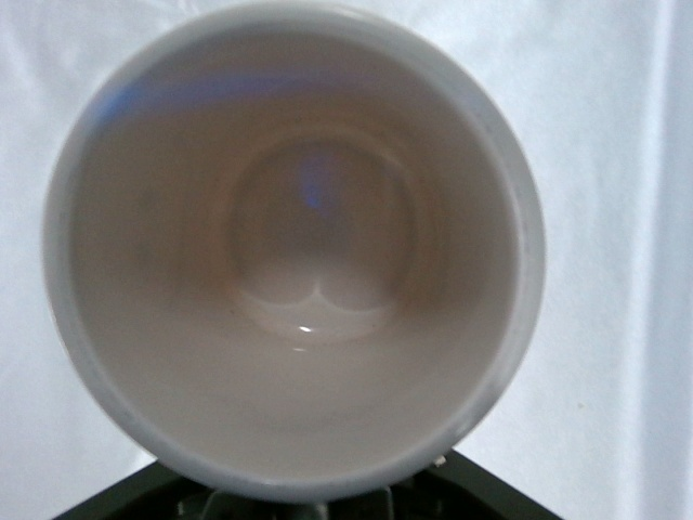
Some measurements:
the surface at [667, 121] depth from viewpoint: 0.266 m
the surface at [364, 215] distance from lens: 0.162 m
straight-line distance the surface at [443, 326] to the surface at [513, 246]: 0.047 m
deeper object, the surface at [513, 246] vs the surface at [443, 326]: the surface at [513, 246]
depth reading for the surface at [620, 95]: 0.266 m
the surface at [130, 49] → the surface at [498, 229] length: 0.285 m
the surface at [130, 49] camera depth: 0.279 m
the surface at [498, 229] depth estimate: 0.111 m
